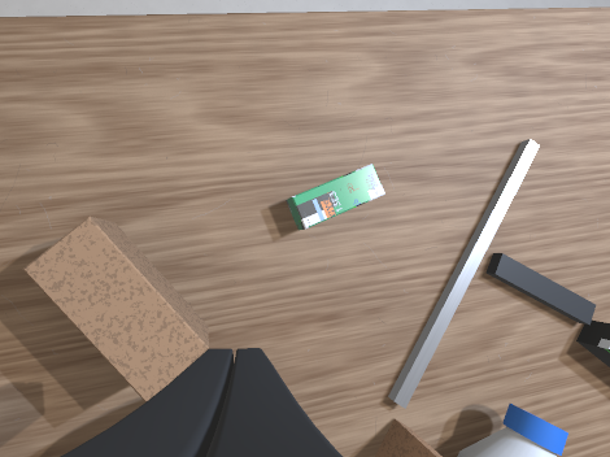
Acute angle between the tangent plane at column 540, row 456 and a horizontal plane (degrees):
40 deg
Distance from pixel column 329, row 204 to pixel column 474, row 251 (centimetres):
11 cm
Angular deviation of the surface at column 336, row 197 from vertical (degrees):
90 deg
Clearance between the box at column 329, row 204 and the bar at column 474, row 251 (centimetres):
8 cm
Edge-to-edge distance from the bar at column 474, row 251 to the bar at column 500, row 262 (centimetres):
1 cm
